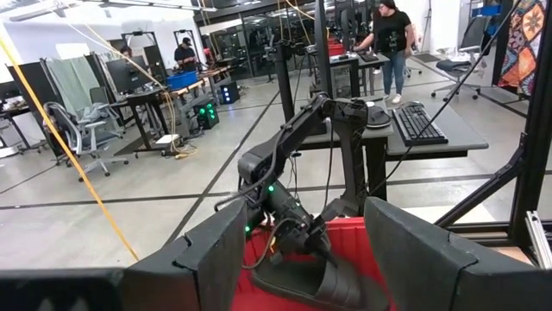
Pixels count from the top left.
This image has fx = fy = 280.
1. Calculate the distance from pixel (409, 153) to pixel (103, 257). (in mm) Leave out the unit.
2470
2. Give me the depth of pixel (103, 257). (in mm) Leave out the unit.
2313
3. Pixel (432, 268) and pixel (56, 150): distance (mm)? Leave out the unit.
6103
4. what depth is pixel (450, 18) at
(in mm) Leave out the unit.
4597
